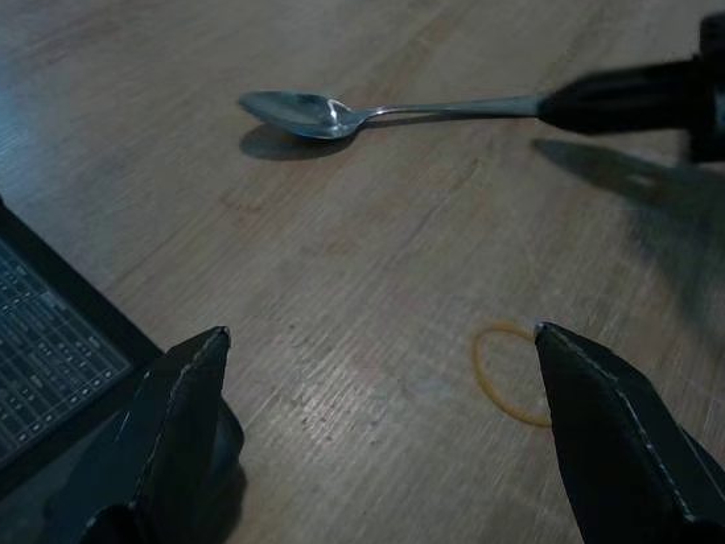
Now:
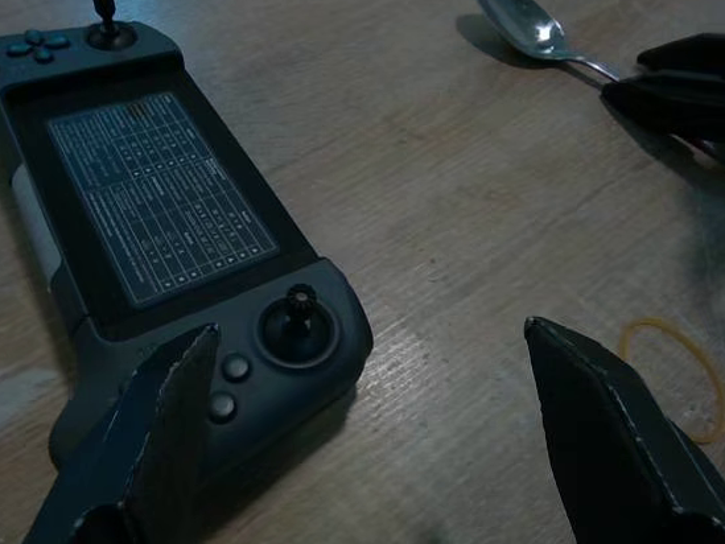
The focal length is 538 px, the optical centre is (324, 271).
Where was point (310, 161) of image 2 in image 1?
[155, 261]
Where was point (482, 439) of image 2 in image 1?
[371, 485]
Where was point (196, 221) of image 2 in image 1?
[41, 361]
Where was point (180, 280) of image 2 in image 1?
[35, 429]
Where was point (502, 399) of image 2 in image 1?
[381, 441]
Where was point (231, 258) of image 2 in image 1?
[85, 389]
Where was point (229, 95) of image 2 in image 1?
[60, 215]
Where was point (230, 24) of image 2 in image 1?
[48, 142]
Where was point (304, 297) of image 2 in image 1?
hidden
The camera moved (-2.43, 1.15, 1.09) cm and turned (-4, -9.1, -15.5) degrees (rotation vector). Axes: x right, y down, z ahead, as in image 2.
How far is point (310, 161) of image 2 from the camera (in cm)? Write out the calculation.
In image 1: (155, 261)
Lens distortion: small
Without the rotation = (155, 261) rotated by (4, 9.1, 15.5) degrees = (257, 192)
Shift in x = 257 - 310 = -53 px
Pixels from centre = 257 - 324 = -67 px
Depth = (focal length * move right - pixels from centre * move ahead) / shift = (538 * (-2.43) - (-67) * 1.09) / (-53) = (-1307.34 - (-73.03)) / (-53) = -1234.31 / (-53) = 23.3 cm
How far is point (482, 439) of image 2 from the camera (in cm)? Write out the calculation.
In image 1: (371, 485)
Lens distortion: small
Without the rotation = (371, 485) rotated by (4, 9.1, 15.5) degrees = (401, 462)
Shift in x = 401 - 482 = -81 px
Pixels from centre = 401 - 324 = 77 px
Depth = (focal length * move right - pixels from centre * move ahead) / shift = (538 * (-2.43) - 77 * 1.09) / (-81) = (-1307.34 - 83.93) / (-81) = -1391.27 / (-81) = 17.2 cm
